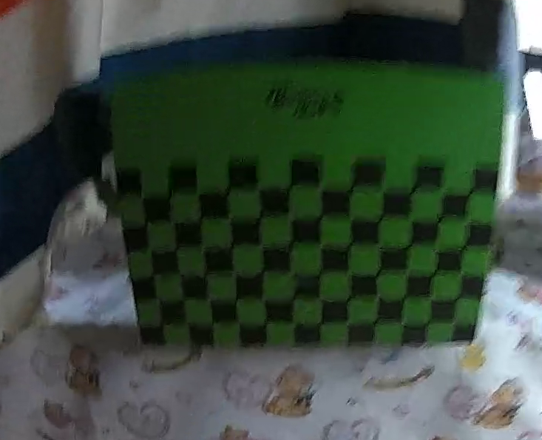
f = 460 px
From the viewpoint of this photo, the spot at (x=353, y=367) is 239 millimeters away.
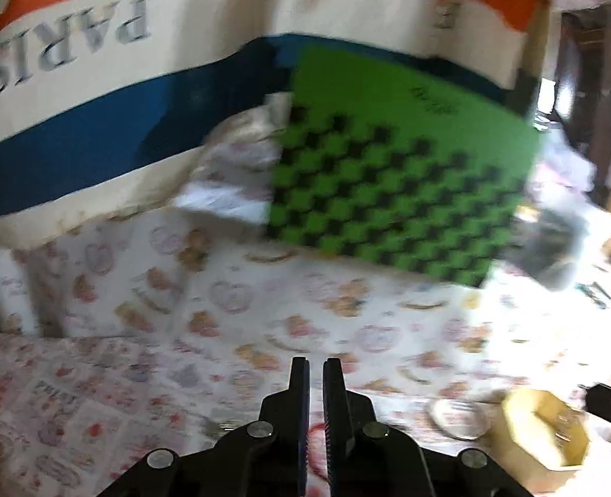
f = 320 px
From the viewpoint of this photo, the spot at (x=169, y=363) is 264 millimeters away.
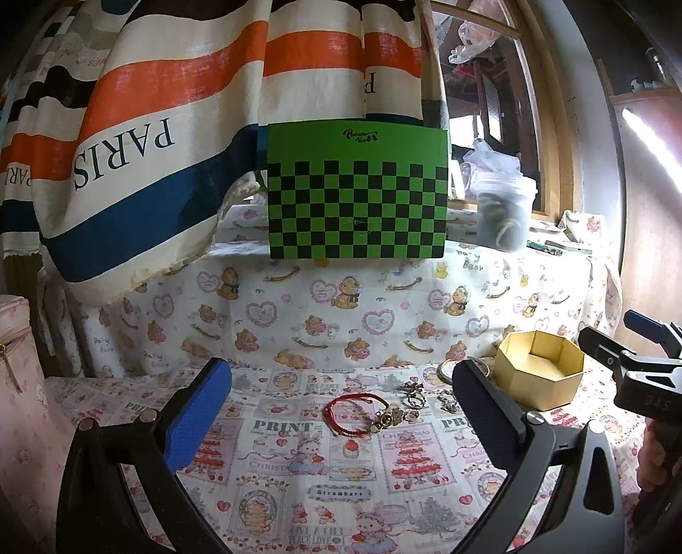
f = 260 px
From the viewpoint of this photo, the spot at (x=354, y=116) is 307 millimeters away.
